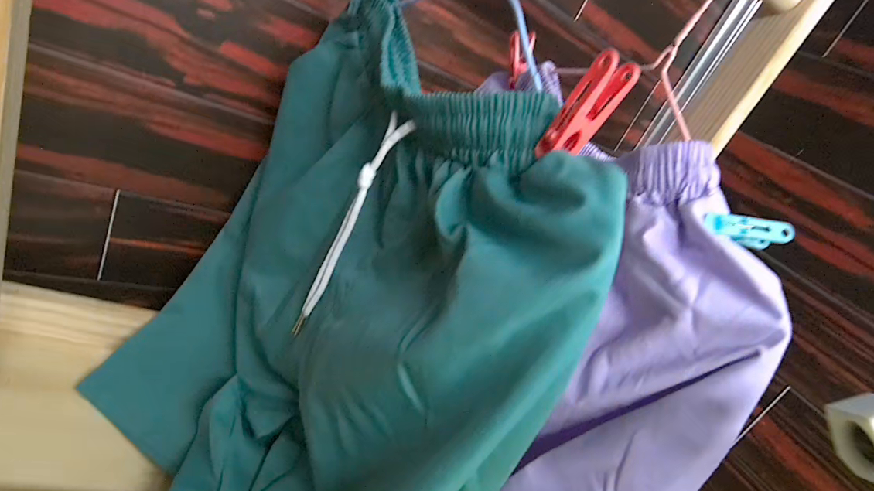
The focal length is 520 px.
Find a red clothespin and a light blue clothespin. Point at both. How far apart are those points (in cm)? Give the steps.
Red clothespin: at (610, 78), depth ≈ 25.1 cm
Light blue clothespin: at (755, 233), depth ≈ 34.4 cm
Gap across the image ≈ 15.0 cm
Depth gap = 34.4 − 25.1 = 9.3 cm
Total distance = √(gap across the image² + depth gap²) = √(15.0² + 9.3²) = 17.6 cm
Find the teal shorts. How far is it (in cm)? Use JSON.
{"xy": [337, 442], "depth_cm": 34.6}
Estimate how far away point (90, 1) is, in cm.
42.6
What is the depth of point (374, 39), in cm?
41.8
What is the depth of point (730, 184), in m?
0.743
